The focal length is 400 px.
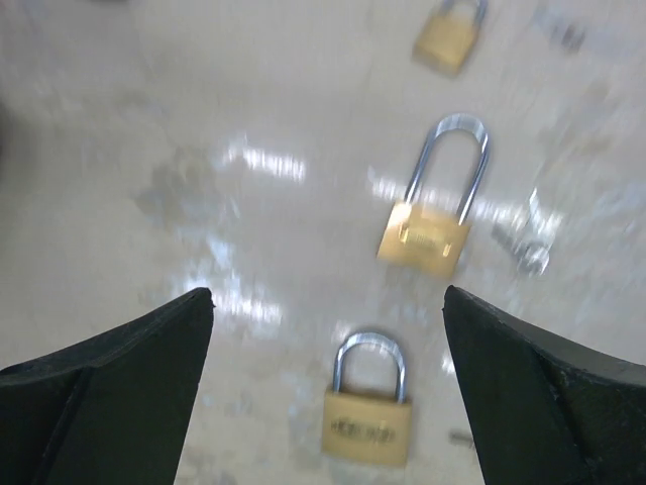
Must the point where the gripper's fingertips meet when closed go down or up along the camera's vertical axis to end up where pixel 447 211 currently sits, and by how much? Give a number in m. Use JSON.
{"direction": "up", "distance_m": 0.045}

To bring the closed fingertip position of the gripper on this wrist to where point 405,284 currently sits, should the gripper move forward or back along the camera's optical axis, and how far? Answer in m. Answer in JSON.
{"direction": "forward", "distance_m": 0.154}

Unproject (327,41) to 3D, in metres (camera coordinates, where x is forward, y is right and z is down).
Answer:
(0.305, -0.003, -0.159)

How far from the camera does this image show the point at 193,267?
1.102 feet

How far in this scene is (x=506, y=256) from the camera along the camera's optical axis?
28.8cm

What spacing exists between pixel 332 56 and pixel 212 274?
0.654 feet

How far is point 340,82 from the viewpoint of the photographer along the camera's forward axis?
30.4 centimetres

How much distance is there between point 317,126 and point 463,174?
0.384 feet

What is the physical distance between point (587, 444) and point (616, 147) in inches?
10.88

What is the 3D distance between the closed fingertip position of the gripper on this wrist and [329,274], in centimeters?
16.5

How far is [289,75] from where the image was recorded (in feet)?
1.023

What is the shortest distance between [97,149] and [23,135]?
79 mm

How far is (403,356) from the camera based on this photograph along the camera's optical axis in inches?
12.07

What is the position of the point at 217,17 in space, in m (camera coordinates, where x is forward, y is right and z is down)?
(0.320, -0.092, -0.188)

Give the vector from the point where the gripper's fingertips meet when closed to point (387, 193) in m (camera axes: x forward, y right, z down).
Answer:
(0.153, 0.044, -0.060)

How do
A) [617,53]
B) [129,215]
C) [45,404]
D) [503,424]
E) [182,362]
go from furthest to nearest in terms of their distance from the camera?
[129,215] → [617,53] → [182,362] → [503,424] → [45,404]

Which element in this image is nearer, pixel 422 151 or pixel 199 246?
pixel 422 151

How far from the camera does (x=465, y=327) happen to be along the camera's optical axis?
0.407 feet

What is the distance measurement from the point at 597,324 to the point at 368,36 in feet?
0.881

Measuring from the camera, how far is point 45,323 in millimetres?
367

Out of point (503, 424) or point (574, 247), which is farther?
point (574, 247)

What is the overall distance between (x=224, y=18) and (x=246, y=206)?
153 mm

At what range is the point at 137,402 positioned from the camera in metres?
0.092

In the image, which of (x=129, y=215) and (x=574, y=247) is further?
(x=129, y=215)

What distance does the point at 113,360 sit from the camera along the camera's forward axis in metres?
0.082

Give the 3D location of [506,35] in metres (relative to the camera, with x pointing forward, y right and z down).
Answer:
(0.281, 0.125, -0.152)

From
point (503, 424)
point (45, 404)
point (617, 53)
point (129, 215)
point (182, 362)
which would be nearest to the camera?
point (45, 404)
